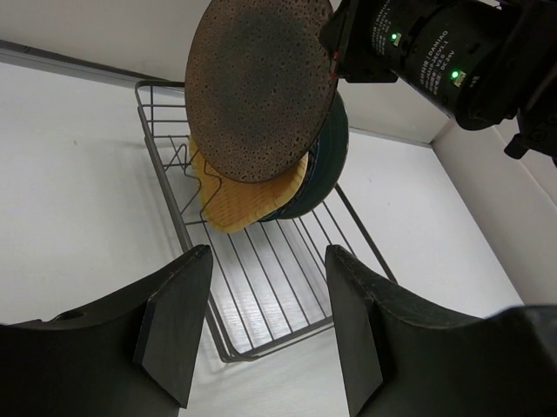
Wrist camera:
In this image, the brown plate located at x=259, y=84 sits on the gripper's left.
From the end effector fingertips to the rack located at x=270, y=304 it is 350 millimeters.
The distance from the camera to the brown plate located at x=259, y=84 is 391 millimeters.
